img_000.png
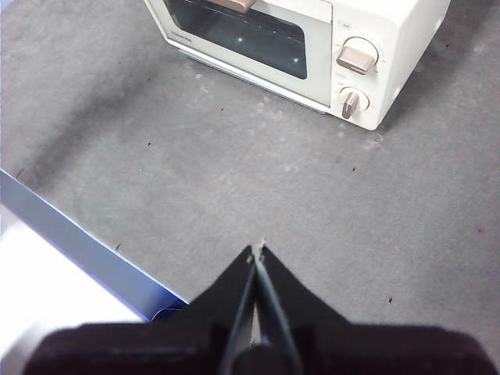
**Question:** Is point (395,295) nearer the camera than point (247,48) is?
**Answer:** Yes.

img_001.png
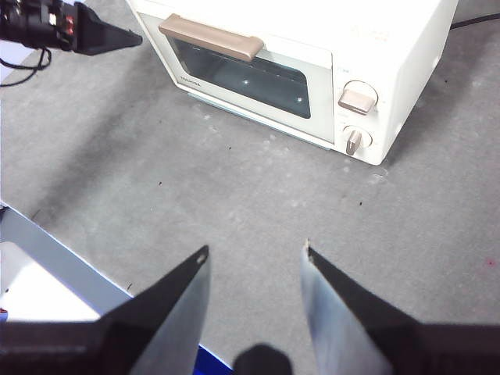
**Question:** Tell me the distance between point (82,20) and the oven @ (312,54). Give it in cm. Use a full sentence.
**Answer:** Taking depth into account, point (82,20) and the oven @ (312,54) are 30.3 cm apart.

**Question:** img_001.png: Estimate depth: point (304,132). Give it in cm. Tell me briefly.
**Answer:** The distance between the lens and point (304,132) is 49.9 cm.

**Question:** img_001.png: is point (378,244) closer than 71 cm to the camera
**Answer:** Yes.

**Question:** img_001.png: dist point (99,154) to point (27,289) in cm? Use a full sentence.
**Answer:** A straight line from point (99,154) to point (27,289) would be 23.2 cm long.

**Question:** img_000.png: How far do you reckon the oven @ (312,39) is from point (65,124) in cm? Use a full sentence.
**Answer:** The oven @ (312,39) and point (65,124) sit about 42.5 cm from each other.

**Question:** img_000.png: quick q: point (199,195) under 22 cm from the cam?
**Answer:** No.

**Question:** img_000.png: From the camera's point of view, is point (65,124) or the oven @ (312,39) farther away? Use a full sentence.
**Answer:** Checking the oven @ (312,39) against point (65,124), the farther from the camera turns out to be point (65,124).

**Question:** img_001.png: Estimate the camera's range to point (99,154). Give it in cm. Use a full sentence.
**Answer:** Relative to the camera, point (99,154) sits at a depth of 60.3 cm.

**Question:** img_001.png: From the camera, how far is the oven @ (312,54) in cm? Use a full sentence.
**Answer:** Relative to the camera, the oven @ (312,54) sits at a depth of 35.4 cm.

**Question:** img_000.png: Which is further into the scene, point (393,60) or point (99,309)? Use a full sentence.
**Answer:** Between point (393,60) and point (99,309), the more distant from the lens is point (99,309).

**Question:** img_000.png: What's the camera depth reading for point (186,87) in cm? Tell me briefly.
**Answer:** Point (186,87) has a depth from the camera of 56.5 cm.

